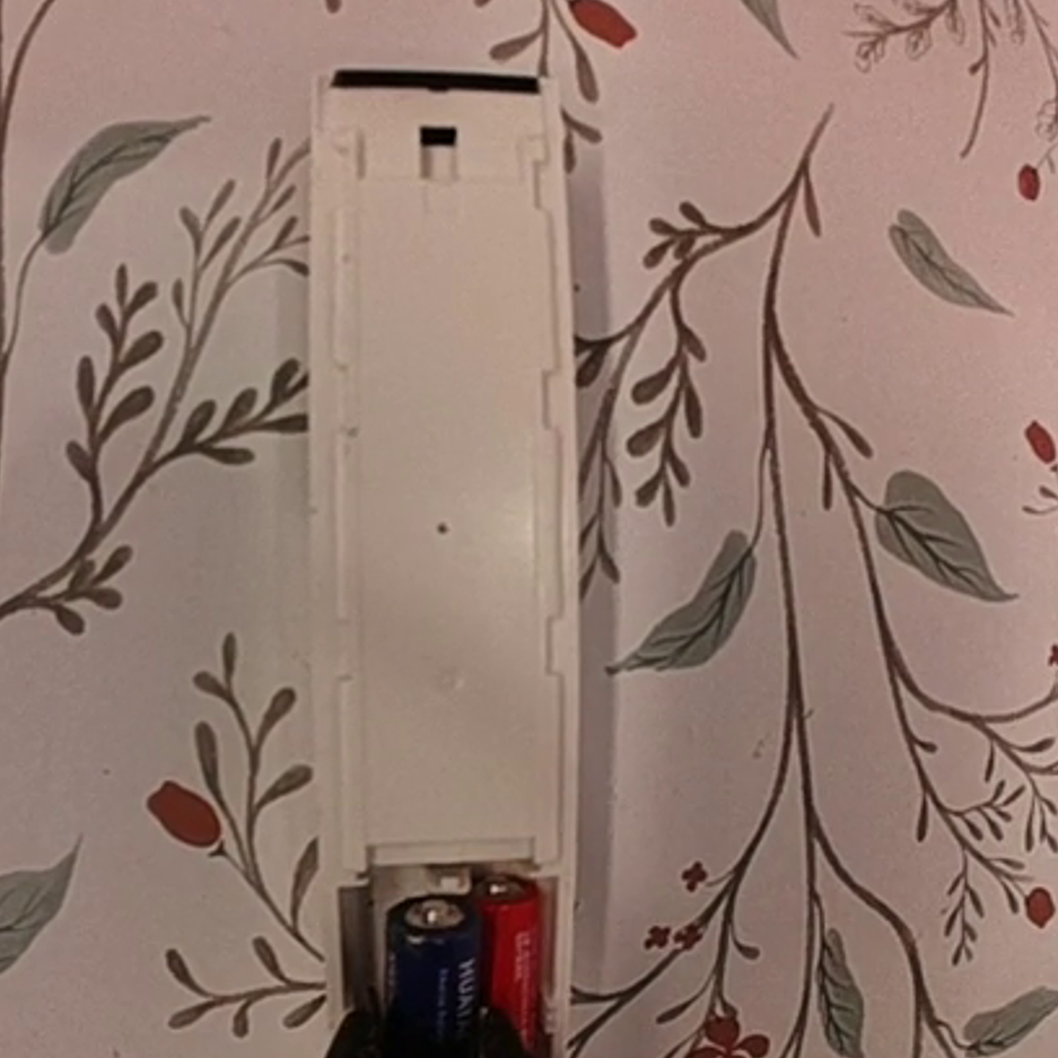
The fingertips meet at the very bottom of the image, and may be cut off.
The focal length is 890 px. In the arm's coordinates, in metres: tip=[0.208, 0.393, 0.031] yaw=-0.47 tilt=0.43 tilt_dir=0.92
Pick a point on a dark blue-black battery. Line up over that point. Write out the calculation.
Dark blue-black battery: pixel (429, 929)
Spot straight below the gripper: (425, 1040)
Gap right in the picture ≈ -0.001 m
Gap up in the picture ≈ 0.017 m
Picture right, in the arm's axes = (cos(yaw), sin(yaw)) = (cos(-0.47), sin(-0.47)) = (0.892, -0.453)
Picture up, in the arm's axes = (-sin(yaw), cos(yaw)) = (0.453, 0.892)
Move = gap right × picture right + gap up × picture up = -0.001 × (0.892, -0.453) + 0.017 × (0.453, 0.892) = (0.007, 0.016) m
New position = tip + move = (0.208, 0.393) + (0.007, 0.016) = (0.215, 0.409) m
Length of the move = √(0.007² + 0.016²) = 0.017 m
Lined up to begin with (within 0.02 m)? 0.017 < 0.02, so yes
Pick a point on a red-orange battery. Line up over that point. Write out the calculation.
Red-orange battery: pixel (509, 903)
Spot straight below the gripper: (425, 1040)
Gap right in the picture ≈ 0.009 m
Gap up in the picture ≈ 0.017 m
Picture right, in the arm's axes = (cos(yaw), sin(yaw)) = (cos(-0.47), sin(-0.47)) = (0.892, -0.453)
Picture up, in the arm's axes = (-sin(yaw), cos(yaw)) = (0.453, 0.892)
Move = gap right × picture right + gap up × picture up = 0.009 × (0.892, -0.453) + 0.017 × (0.453, 0.892) = (0.016, 0.011) m
New position = tip + move = (0.208, 0.393) + (0.016, 0.011) = (0.224, 0.404) m
Length of the move = √(0.016² + 0.011²) = 0.019 m
Lined up to begin with (within 0.02 m)? 0.019 < 0.02, so yes
